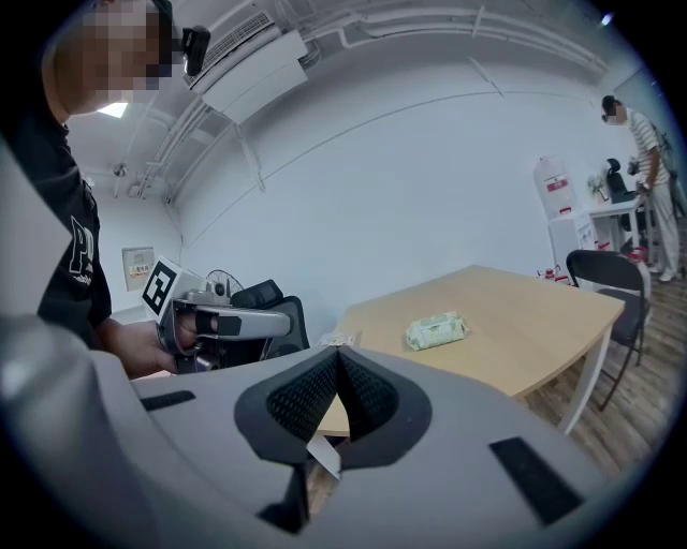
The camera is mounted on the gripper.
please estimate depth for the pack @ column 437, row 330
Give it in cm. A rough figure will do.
43 centimetres

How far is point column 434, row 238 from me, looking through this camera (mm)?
1108 millimetres

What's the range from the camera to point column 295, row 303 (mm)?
1058 millimetres

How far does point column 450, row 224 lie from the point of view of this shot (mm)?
1065 millimetres

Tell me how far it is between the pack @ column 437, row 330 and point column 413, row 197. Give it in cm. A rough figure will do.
103 centimetres

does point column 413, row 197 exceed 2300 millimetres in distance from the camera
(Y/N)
N

